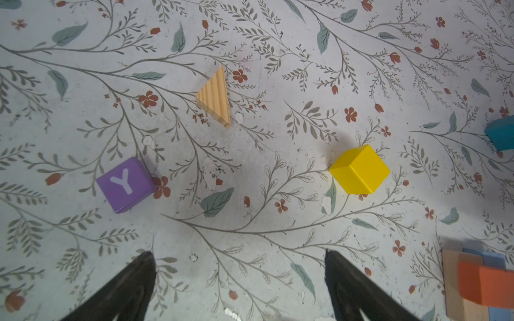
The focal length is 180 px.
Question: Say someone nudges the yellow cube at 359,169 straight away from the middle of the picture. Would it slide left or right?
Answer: right

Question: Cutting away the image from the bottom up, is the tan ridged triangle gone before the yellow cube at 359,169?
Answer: no

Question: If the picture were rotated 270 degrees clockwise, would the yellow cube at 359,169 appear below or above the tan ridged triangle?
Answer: above

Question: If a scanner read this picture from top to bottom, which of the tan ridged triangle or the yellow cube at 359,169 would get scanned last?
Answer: the yellow cube

